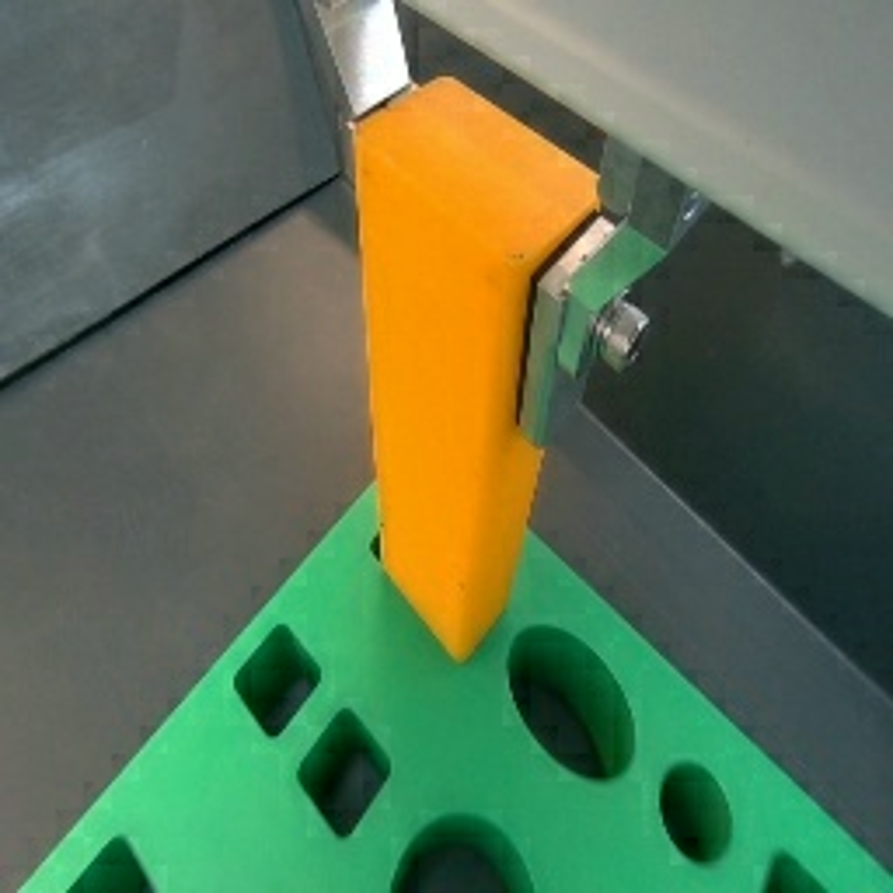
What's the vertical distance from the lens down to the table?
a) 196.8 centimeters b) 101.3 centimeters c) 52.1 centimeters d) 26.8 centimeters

d) 26.8 centimeters

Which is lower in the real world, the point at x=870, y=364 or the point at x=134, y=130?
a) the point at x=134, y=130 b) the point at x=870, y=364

a) the point at x=134, y=130

